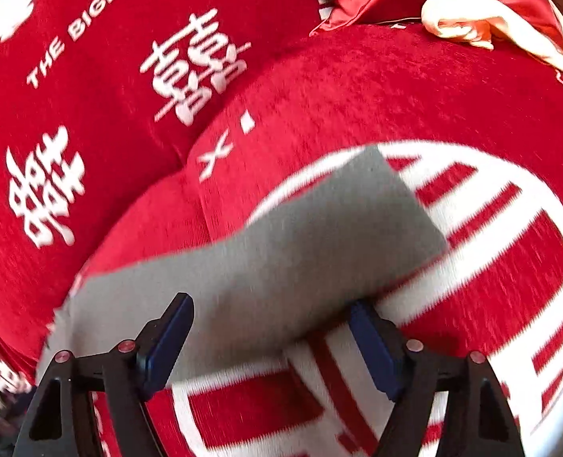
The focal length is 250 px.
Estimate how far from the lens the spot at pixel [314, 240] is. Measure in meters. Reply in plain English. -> Seen from the camera, the spot at pixel [314, 240] lies at a depth of 0.137 m.
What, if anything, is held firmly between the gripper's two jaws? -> Nothing; the jaws are open
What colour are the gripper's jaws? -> Black
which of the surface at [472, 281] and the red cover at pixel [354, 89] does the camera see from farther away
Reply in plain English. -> In this photo, of the surface at [472, 281] and the red cover at pixel [354, 89], the more distant one is the red cover at pixel [354, 89].
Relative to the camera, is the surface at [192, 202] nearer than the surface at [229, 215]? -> No.
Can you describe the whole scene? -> A long piece of plain fabric lies across plush red textiles decorated with white characters and patterns. A dark two-fingered gripper reaches in from the bottom of the view. Some shiny red and cream fabric is bunched up near the top right.
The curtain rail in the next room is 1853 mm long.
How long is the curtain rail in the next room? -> The curtain rail in the next room is 1853 mm long.
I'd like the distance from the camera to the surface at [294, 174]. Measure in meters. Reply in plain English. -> The z-distance from the camera to the surface at [294, 174] is 0.181 m.
